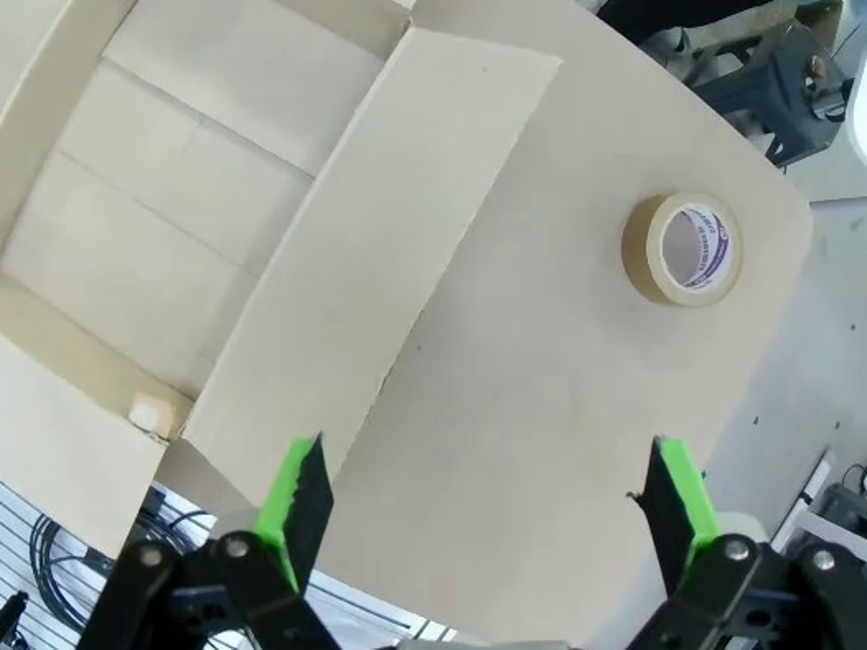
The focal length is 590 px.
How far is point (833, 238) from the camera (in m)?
1.69
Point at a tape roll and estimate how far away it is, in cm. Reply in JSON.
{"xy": [683, 253], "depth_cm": 56.4}
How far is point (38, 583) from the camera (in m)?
0.54
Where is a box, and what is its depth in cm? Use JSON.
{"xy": [211, 180], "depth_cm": 47.1}
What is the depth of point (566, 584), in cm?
55.3
